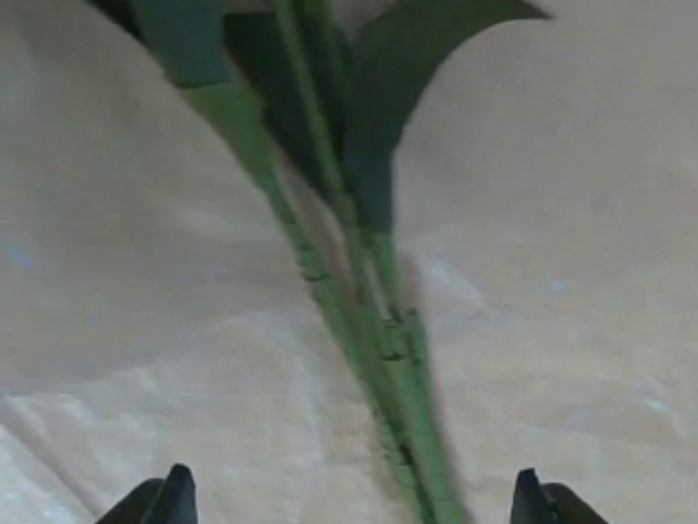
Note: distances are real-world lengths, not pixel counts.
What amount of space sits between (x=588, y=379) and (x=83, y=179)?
0.296 feet

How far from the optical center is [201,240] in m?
0.118

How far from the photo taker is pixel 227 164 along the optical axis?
116 mm

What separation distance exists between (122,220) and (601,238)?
7.7 centimetres

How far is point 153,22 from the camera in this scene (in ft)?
0.309

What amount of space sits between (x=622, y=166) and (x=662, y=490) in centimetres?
6.5

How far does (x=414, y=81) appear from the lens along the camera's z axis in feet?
0.356

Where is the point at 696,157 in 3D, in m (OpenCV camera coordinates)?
(0.059, -0.018, 0.143)

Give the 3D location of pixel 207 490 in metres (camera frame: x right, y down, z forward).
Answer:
(-0.021, 0.034, 0.129)

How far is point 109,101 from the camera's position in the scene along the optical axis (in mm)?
108

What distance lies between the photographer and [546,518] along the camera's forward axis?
81 mm

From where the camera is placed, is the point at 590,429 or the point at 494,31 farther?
the point at 590,429

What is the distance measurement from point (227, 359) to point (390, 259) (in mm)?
28

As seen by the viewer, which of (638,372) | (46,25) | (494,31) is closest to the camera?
(46,25)

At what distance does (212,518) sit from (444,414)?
0.132ft

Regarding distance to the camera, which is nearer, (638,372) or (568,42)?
(568,42)

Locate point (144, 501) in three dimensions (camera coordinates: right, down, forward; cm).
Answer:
(-2.0, 2.3, 8.4)

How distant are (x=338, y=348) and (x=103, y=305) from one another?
0.116 ft

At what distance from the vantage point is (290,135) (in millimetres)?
114

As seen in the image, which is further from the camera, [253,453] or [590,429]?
[590,429]

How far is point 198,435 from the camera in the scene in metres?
0.126

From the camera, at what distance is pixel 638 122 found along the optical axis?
0.449 ft

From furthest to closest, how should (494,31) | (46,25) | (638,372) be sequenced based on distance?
(638,372) > (494,31) > (46,25)
